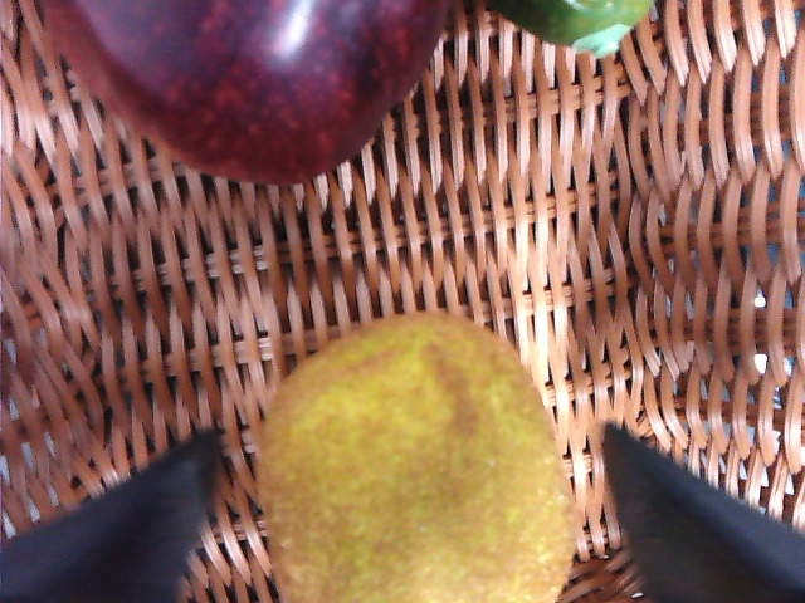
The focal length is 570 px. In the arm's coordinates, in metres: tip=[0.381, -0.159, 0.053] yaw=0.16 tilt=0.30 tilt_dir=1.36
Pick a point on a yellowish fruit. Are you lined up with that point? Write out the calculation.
Yellowish fruit: at (415, 466)
Spot straight below the gripper: (416, 439)
Gap right in the image ≈ -0.004 m
Gap up in the image ≈ 0.005 m (measured in the arm's xy plane; from this camera angle, the point appears below the landing spot)
Image right, in the arm's axes = (cos(yaw), sin(yaw)) = (cos(0.16), sin(0.16)) = (0.987, 0.159)
Image up, in the arm's axes = (-sin(yaw), cos(yaw)) = (-0.159, 0.987)
Move = gap right × image right + gap up × image up = -0.004 × (0.987, 0.159) + 0.005 × (-0.159, 0.987) = (-0.005, 0.004) m
Target = tip + move = (0.381, -0.159) + (-0.005, 0.004) = (0.376, -0.155) m
Length of the move = √((-0.005)² + 0.004²) = 0.006 m
Lined up (within 0.02 m)? 0.006 < 0.02, so yes
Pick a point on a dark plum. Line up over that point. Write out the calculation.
Dark plum: at (253, 76)
Spot straight below the gripper: (416, 439)
Gap right in the image ≈ -0.026 m
Gap up in the image ≈ 0.064 m
Image right, in the arm's axes = (cos(yaw), sin(yaw)) = (cos(0.16), sin(0.16)) = (0.987, 0.159)
Image up, in the arm's axes = (-sin(yaw), cos(yaw)) = (-0.159, 0.987)
Move = gap right × image right + gap up × image up = -0.026 × (0.987, 0.159) + 0.064 × (-0.159, 0.987) = (-0.036, 0.059) m
Target = tip + move = (0.381, -0.159) + (-0.036, 0.059) = (0.345, -0.100) m
Length of the move = √((-0.036)² + 0.059²) = 0.069 m
Lined up to begin with (within 0.02 m)? 0.069 ≥ 0.02, so no
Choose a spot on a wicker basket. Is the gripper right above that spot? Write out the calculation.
Wicker basket: at (566, 251)
Spot straight below the gripper: (416, 439)
Gap right in the image ≈ 0.039 m
Gap up in the image ≈ 0.040 m
Image right, in the arm's axes = (cos(yaw), sin(yaw)) = (cos(0.16), sin(0.16)) = (0.987, 0.159)
Image up, in the arm's axes = (-sin(yaw), cos(yaw)) = (-0.159, 0.987)
Move = gap right × image right + gap up × image up = 0.039 × (0.987, 0.159) + 0.040 × (-0.159, 0.987) = (0.032, 0.046) m
Target = tip + move = (0.381, -0.159) + (0.032, 0.046) = (0.413, -0.113) m
Length of the move = √(0.032² + 0.046²) = 0.056 m
Lined up (within 0.02 m)? 0.056 ≥ 0.02, so no
